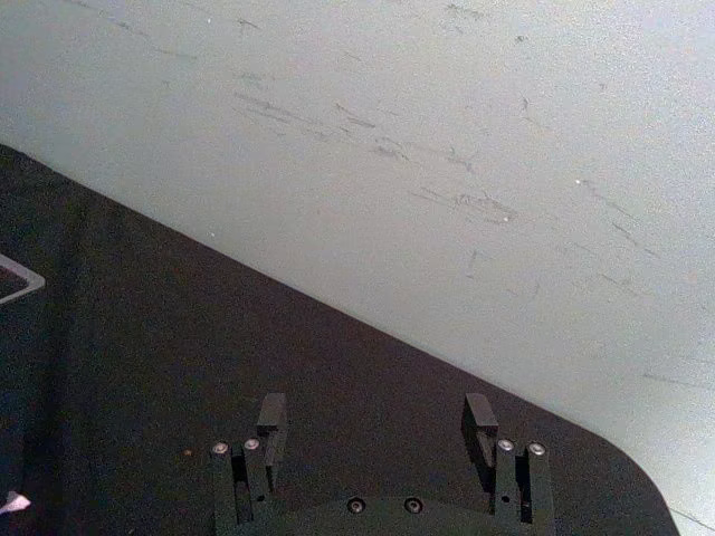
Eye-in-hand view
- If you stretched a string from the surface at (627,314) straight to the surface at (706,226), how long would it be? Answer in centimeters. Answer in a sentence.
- In the real scene, the surface at (627,314) and the surface at (706,226) are separated by 9.3 cm, point to point.
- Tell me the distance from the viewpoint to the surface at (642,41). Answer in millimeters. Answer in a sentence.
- The depth of the surface at (642,41) is 314 mm.
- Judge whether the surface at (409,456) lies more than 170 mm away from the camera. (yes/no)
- yes
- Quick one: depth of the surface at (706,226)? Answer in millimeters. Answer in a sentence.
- The distance from the camera to the surface at (706,226) is 345 mm.
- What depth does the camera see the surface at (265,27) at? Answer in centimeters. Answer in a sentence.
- The distance between the lens and the surface at (265,27) is 38.2 cm.
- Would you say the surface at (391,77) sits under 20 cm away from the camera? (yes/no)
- no
